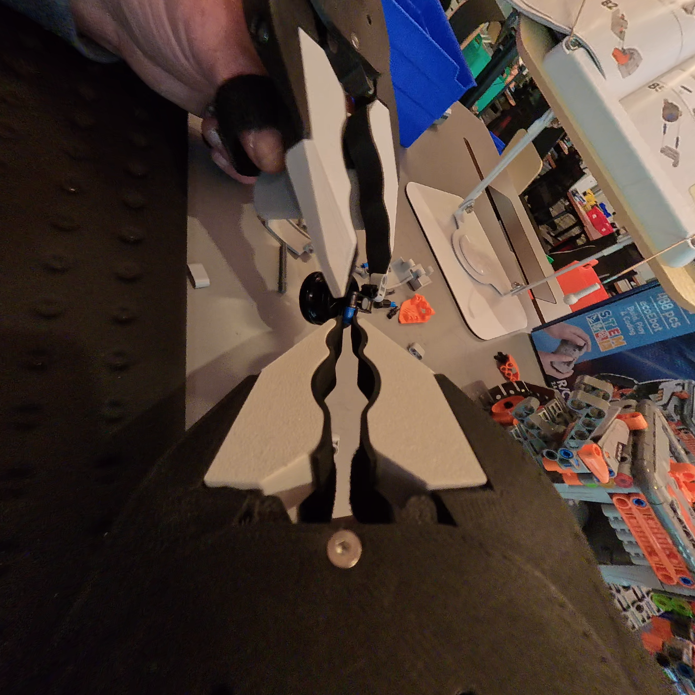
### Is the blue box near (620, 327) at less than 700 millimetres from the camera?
Yes

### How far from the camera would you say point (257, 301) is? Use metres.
Roughly 0.195 metres from the viewpoint.

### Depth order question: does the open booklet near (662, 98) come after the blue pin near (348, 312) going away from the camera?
Yes

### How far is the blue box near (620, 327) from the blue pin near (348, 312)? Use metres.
My estimate is 0.373 metres.

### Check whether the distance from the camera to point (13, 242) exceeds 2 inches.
Yes

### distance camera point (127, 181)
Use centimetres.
Looks like 15.4 centimetres.

